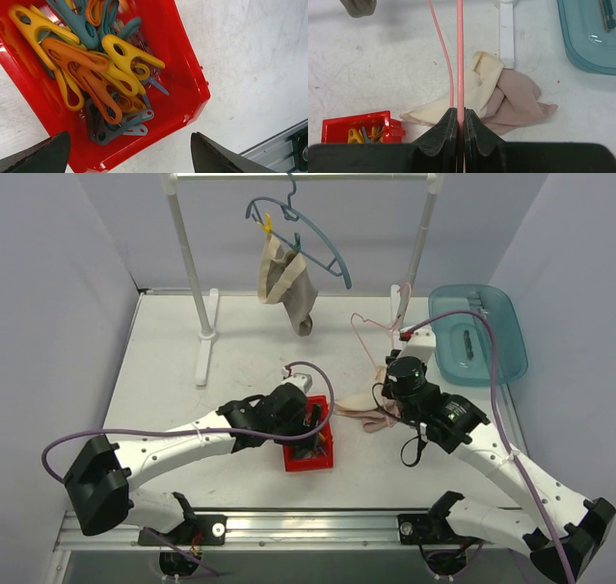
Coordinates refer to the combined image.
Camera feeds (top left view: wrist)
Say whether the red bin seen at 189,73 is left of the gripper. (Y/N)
N
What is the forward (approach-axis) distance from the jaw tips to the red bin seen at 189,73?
Something like 5cm.
